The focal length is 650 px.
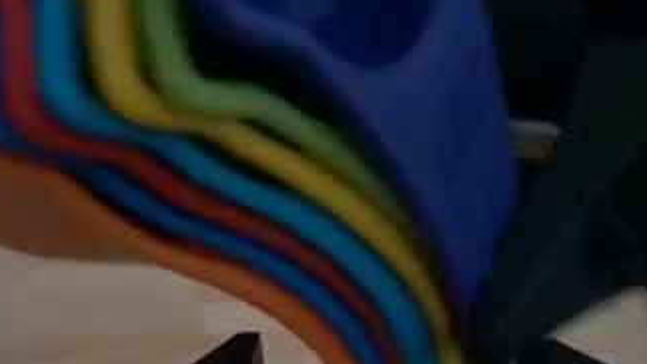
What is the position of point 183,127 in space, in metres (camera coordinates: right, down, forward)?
(-0.015, -0.006, 0.071)

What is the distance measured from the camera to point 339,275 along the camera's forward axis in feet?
0.317

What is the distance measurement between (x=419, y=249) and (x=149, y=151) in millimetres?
49

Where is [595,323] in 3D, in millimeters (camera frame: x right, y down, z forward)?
(265, 137, 612)

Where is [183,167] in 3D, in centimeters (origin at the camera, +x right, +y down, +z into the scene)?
(-1.6, -0.2, 7.4)

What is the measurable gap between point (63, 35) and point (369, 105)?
0.039 metres

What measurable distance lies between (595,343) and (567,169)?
1.766 feet

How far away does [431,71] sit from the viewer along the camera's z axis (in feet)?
0.314

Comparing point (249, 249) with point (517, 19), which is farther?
point (517, 19)

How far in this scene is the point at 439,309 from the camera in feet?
0.357

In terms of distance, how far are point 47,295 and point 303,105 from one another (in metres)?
0.314

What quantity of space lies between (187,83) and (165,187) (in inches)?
0.56

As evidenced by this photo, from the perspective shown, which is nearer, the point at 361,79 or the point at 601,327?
the point at 361,79

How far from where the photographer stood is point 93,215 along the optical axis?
75mm

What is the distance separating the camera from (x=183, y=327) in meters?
0.381

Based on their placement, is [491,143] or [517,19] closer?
[491,143]

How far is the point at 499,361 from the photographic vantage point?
0.362 feet

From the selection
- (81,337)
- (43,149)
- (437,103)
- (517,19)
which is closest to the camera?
(43,149)

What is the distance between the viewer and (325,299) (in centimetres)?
9.9

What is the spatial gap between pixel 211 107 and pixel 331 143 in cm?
2.0

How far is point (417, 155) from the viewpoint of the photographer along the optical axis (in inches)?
3.78

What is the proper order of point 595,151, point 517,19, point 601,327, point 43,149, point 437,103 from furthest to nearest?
point 601,327 > point 517,19 > point 595,151 > point 437,103 > point 43,149

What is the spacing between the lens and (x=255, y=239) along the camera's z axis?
8.6cm
